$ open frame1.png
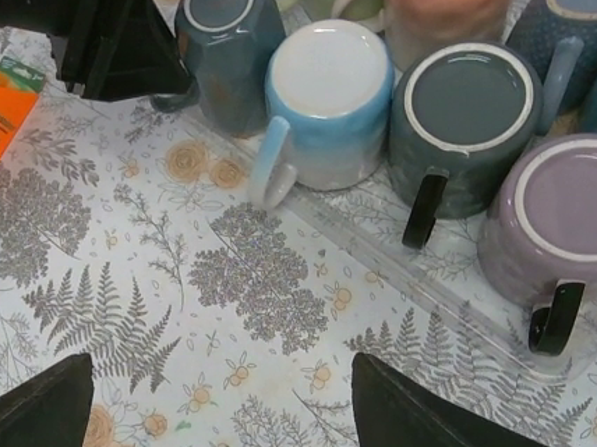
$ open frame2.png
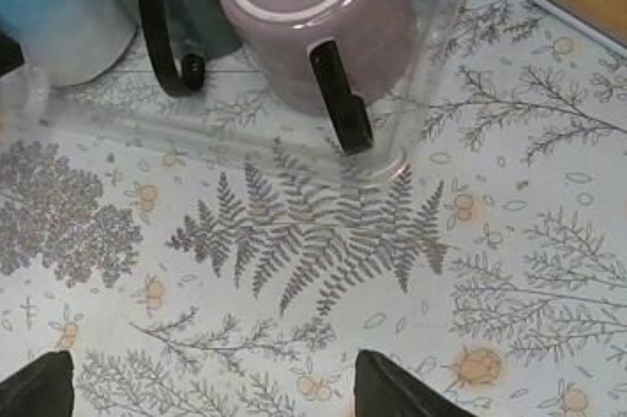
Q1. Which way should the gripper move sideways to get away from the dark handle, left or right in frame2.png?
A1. Right.

